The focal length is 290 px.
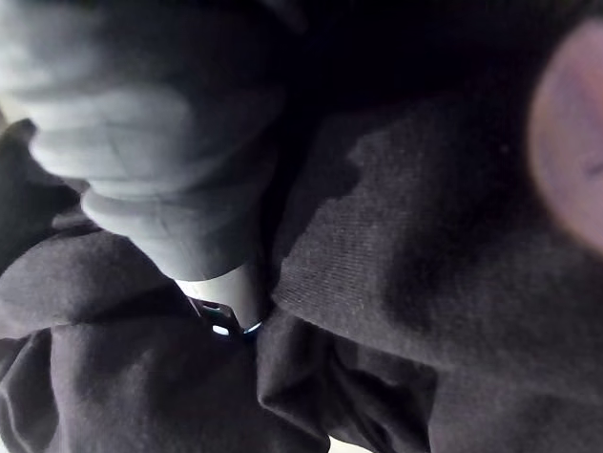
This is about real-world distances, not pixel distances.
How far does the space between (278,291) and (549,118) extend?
0.07 meters

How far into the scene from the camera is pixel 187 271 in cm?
6.4

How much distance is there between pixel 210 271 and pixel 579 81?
0.08 meters

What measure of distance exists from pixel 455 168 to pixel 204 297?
0.209 ft

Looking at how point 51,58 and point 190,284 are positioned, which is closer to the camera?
point 51,58

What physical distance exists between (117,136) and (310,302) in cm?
5.0

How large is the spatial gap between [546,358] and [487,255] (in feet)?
0.07

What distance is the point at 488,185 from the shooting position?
62 millimetres

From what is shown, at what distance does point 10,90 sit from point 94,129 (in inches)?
0.49

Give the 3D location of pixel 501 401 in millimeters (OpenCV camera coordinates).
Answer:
(42, 37, 60)

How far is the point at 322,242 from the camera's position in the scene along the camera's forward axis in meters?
0.06

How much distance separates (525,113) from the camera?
0.06 meters

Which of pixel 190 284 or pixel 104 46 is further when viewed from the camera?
pixel 190 284

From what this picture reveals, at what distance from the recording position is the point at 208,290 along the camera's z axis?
0.224 ft

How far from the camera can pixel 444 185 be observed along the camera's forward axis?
2.40 inches

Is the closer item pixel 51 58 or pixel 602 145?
pixel 51 58

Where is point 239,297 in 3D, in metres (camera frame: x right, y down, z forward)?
(-0.016, 0.018, 0.073)

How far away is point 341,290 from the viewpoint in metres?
0.06

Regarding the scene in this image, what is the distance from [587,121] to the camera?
0.06 meters

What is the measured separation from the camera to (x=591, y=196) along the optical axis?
75mm

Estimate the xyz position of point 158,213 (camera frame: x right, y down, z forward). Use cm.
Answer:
(-2.8, -0.3, 5.7)
